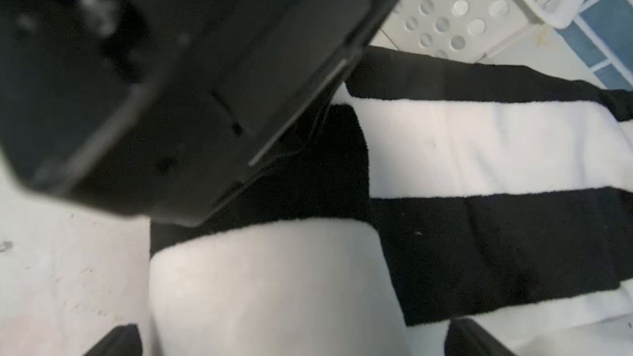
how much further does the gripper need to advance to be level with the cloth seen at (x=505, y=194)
10.3 centimeters more.
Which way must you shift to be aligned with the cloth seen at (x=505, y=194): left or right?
Right, as far as I can tell.
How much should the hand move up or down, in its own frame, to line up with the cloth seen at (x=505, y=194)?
Move the gripper 2.4 centimeters down.
